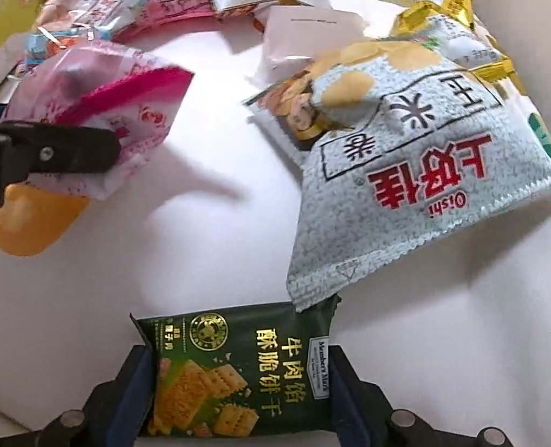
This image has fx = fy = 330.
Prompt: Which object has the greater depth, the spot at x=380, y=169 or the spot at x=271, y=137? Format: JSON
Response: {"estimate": "spot at x=271, y=137"}

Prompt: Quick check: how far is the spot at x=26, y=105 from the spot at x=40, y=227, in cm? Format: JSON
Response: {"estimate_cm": 8.2}

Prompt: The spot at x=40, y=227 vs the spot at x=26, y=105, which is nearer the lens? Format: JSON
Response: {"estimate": "spot at x=26, y=105"}

